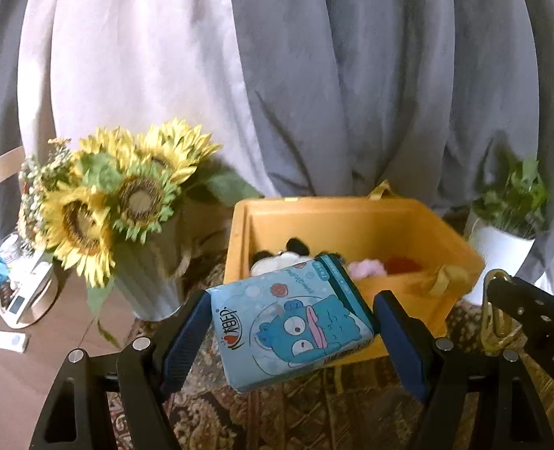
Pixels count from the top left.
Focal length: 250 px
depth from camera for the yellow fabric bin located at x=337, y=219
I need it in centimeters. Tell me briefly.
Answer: Approximately 37.3cm.
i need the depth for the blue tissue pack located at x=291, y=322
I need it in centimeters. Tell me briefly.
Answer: That's 10.3cm.
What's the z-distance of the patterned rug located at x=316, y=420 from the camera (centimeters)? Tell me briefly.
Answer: 21.5cm, roughly.
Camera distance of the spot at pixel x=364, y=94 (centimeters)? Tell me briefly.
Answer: 32.2cm or so.
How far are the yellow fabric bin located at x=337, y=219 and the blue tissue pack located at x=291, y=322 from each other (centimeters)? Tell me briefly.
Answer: Just about 28.8cm.
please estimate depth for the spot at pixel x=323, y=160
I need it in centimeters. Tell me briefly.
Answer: Roughly 37.9cm.
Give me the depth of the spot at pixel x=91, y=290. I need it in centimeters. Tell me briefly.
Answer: Close to 19.7cm.
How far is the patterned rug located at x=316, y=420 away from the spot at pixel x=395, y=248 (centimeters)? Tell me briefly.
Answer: Somewhere around 31.0cm.
